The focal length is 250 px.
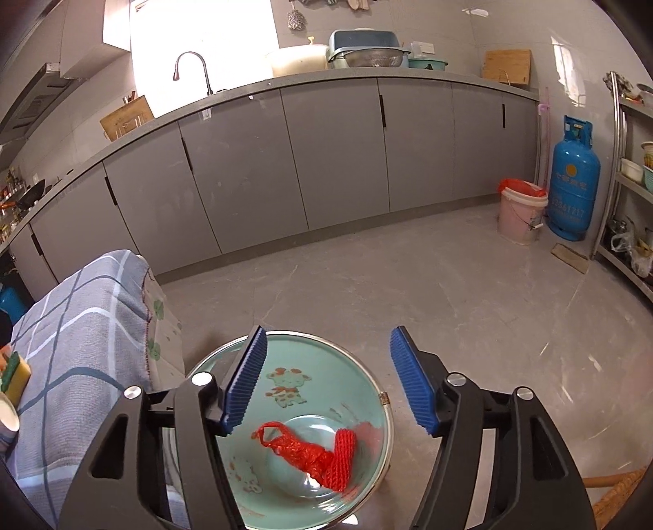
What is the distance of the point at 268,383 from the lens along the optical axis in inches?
12.46

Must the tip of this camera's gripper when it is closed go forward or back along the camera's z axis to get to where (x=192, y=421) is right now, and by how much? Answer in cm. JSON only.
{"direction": "back", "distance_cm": 7.8}

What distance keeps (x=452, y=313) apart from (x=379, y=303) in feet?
0.83

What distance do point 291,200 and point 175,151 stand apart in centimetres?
55.2

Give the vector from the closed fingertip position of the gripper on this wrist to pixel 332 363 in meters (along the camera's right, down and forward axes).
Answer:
(0.004, 0.064, 0.124)

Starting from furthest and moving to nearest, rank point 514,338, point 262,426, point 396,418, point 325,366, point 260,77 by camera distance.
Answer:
point 260,77 > point 514,338 > point 396,418 > point 262,426 > point 325,366

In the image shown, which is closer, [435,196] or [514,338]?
[514,338]

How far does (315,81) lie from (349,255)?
75.2 centimetres

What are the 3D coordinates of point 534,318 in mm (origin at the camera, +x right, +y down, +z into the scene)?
(711, 172, 634)

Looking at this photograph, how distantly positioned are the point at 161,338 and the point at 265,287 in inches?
23.50

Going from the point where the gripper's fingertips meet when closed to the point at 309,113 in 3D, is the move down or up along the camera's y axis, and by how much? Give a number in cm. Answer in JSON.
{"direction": "up", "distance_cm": 64.5}

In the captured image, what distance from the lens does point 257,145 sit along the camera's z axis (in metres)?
0.89

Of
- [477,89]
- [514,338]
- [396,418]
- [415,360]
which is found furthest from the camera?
[477,89]

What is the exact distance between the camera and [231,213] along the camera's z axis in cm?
102.0

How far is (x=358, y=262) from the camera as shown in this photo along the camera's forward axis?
104.1 centimetres

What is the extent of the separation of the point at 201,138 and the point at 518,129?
171.7 cm

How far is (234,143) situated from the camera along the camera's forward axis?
86.2cm

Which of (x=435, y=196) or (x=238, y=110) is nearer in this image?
(x=238, y=110)

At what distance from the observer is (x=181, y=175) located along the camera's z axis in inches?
34.18

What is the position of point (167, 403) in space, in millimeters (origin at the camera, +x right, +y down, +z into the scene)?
(-52, 44, 61)

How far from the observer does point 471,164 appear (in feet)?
3.70

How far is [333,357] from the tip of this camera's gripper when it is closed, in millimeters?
133

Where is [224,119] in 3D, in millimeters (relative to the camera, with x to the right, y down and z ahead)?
(-396, -577, 795)

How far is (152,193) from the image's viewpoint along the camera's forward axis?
867 millimetres

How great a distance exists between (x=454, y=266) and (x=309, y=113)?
2.754 ft

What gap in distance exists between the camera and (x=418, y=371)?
3.15 inches

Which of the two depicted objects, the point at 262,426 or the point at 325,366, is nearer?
the point at 325,366
